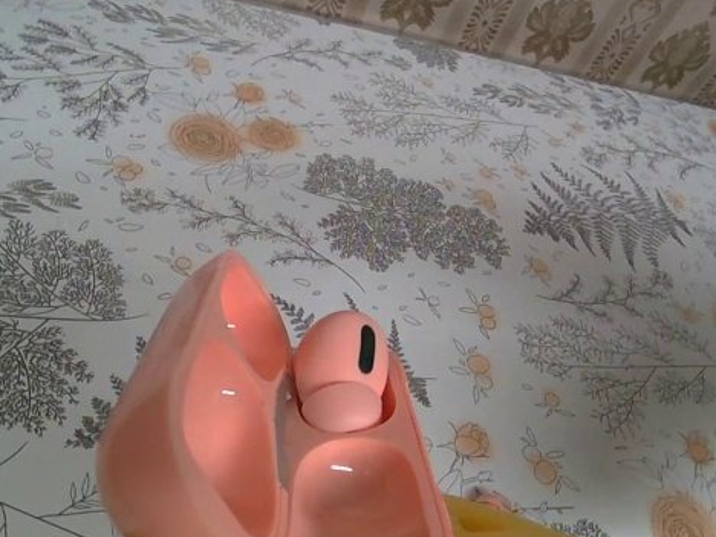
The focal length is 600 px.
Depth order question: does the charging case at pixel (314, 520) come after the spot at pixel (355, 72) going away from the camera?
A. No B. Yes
A
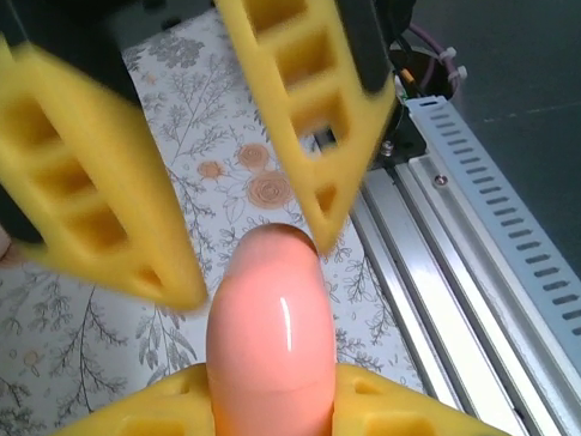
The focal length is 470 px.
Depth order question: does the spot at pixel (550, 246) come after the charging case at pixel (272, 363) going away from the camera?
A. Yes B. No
A
